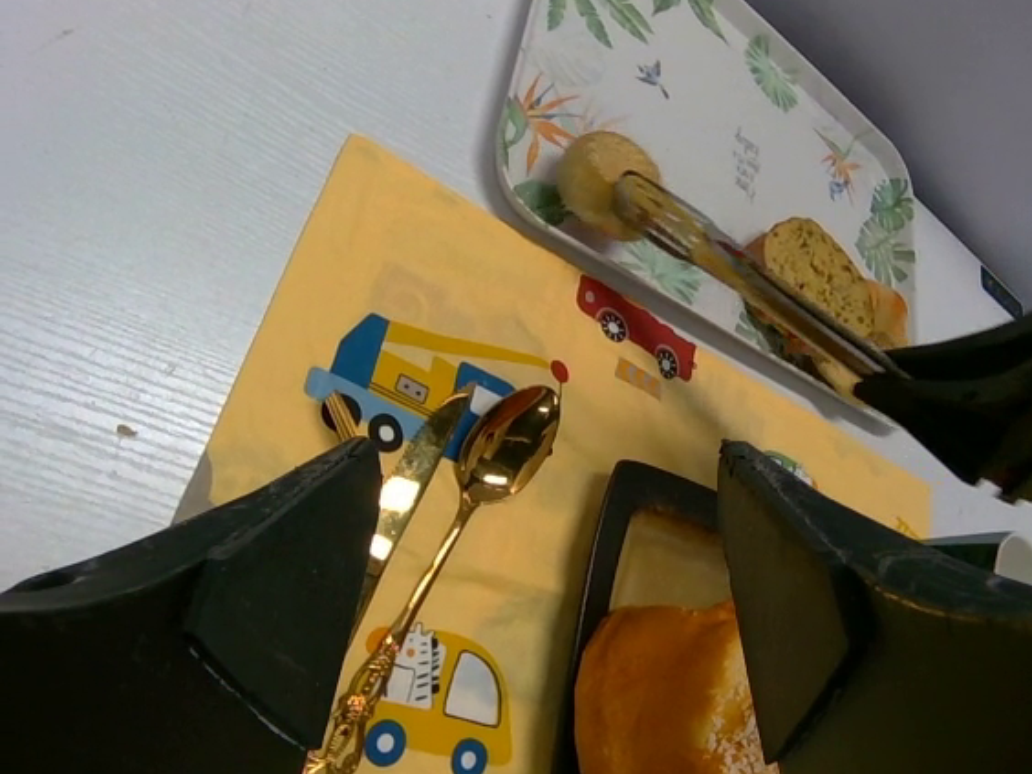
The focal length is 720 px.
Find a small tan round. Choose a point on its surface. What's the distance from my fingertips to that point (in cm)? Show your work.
Where the fingertips would meet: at (545, 455), depth ≈ 14.9 cm
Small tan round: at (599, 156), depth ≈ 40.8 cm
Ahead = object depth − fingertip depth = 40.8 − 14.9 = 25.9 cm
Right of the fingertips ≈ 2.1 cm
Down from the fingertips ≈ -14.1 cm
Total distance = √(ahead² + right² + down²) = √(25.9² + 2.1² + (-14.1)²) = 29.6 cm
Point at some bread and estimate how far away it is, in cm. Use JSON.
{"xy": [665, 720], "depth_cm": 30.4}
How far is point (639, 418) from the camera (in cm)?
44.1
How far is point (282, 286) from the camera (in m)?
0.326
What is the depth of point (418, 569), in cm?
33.4
